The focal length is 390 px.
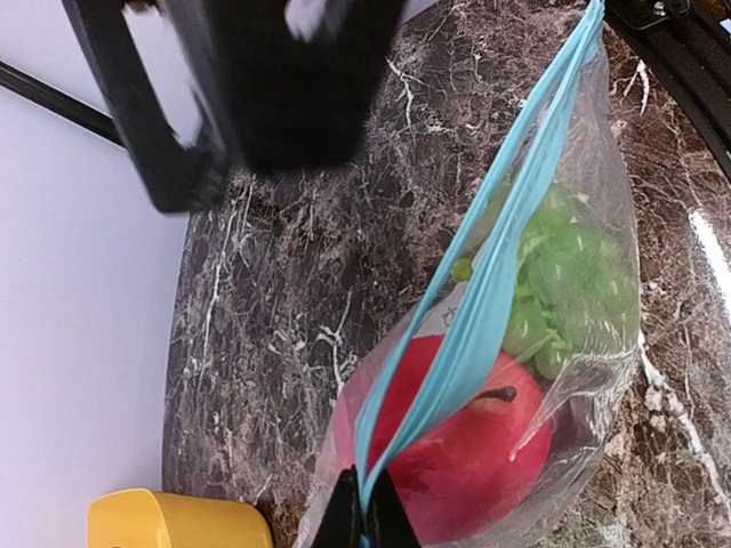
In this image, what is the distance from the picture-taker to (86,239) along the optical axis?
55.3cm

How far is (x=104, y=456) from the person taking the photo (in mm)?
455

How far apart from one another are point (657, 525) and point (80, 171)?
859 millimetres

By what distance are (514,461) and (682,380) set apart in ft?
0.475

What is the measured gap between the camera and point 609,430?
177 millimetres

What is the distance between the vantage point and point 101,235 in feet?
1.892

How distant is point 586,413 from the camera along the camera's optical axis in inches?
7.06

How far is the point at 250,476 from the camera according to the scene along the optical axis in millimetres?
361

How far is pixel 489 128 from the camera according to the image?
0.305 meters

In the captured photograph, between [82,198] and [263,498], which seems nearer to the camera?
[263,498]

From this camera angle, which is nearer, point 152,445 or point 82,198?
point 152,445

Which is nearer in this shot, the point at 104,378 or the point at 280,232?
the point at 280,232

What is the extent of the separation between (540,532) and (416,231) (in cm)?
24.4

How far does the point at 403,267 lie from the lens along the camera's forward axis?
32.0 centimetres

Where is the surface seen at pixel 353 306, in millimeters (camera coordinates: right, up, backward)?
(-2, -27, -344)

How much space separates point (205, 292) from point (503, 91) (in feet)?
1.540

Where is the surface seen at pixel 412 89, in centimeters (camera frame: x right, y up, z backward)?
(6.2, 20.1, -38.8)

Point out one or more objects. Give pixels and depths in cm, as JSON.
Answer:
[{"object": "red round fruit", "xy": [457, 451], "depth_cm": 10.0}, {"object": "zip-top bag", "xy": [601, 378], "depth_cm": 18.2}]
